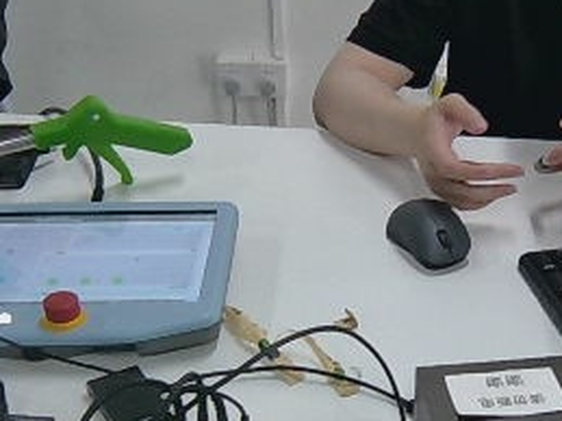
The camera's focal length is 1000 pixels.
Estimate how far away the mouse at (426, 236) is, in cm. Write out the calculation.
True size ≈ 6.3 cm
Edges: (407, 256), (452, 211)
Apparent size = √((452 - 407)² + (256 - 211)²) = 64 px
Distance from the camera = focal length · true size / apparent size = 1000 · 6.3 / 64 = 98.4 cm
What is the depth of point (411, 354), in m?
0.855
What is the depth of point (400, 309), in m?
0.910
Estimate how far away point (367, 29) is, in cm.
127.6
